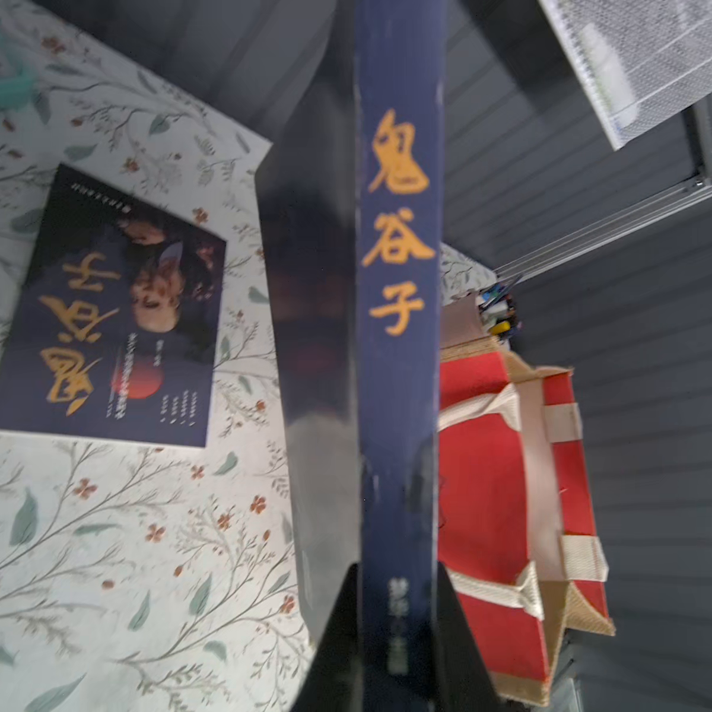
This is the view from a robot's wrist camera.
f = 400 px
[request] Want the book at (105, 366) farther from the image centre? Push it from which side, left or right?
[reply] right
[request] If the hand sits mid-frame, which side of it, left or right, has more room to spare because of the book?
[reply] right
